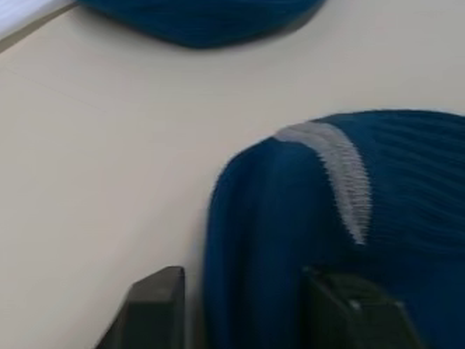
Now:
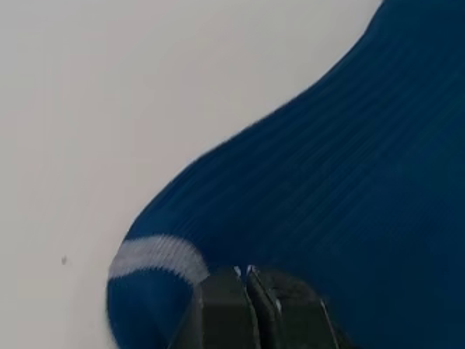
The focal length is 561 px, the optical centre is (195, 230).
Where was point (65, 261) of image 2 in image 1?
out of view
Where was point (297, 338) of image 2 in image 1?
on the gripper
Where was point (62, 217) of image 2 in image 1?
out of view
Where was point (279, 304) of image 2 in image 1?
on the gripper
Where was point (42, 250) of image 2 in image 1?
out of view
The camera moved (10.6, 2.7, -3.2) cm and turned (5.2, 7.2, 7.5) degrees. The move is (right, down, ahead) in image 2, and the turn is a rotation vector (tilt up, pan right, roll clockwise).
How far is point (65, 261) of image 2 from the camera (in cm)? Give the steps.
Match in image 1: out of view, so can't triangulate
Depth ≈ 12.1 cm
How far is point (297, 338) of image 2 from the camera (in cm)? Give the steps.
Match in image 1: it moves with the camera, so can't triangulate
Depth ≈ 6.9 cm
